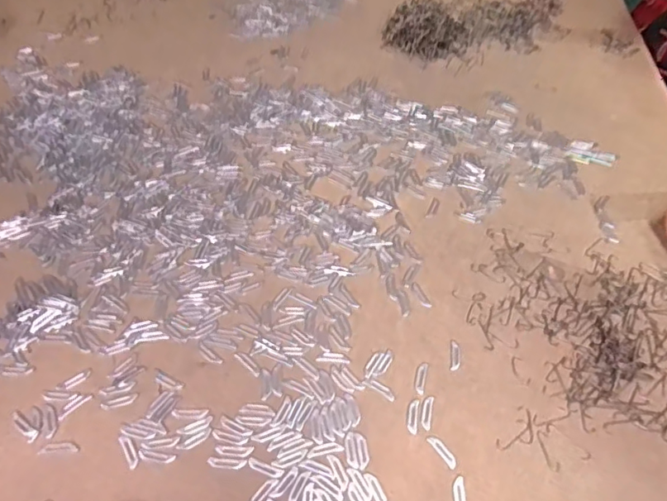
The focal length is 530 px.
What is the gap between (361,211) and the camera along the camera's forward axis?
0.69 metres

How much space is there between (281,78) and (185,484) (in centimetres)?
63.4

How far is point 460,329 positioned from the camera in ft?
1.95

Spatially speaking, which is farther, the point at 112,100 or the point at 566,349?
the point at 112,100

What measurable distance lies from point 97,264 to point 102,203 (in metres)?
0.10

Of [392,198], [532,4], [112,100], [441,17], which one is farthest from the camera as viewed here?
[532,4]

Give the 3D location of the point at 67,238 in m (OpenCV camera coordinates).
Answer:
(-0.324, -0.014, 0.641)

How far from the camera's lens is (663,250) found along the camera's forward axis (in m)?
0.68

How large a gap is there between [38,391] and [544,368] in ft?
1.72

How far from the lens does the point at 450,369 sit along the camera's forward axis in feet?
1.84

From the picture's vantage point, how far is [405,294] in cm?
61.7

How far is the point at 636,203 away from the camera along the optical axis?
2.413ft

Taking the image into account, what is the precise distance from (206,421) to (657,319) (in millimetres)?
514

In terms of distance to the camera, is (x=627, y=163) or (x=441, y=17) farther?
(x=441, y=17)

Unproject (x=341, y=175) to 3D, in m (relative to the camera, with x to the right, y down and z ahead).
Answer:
(0.010, -0.100, 0.734)

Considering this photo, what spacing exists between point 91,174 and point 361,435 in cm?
49.2

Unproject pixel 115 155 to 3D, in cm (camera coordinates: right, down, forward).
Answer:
(-30.1, -12.9, 73.6)

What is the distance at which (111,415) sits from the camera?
507 mm

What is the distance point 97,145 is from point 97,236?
0.17m

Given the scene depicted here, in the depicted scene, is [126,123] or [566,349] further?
[126,123]

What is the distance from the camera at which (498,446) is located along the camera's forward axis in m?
0.52

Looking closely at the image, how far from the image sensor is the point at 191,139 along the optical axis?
766mm

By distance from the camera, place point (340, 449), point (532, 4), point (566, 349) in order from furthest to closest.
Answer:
point (532, 4), point (566, 349), point (340, 449)
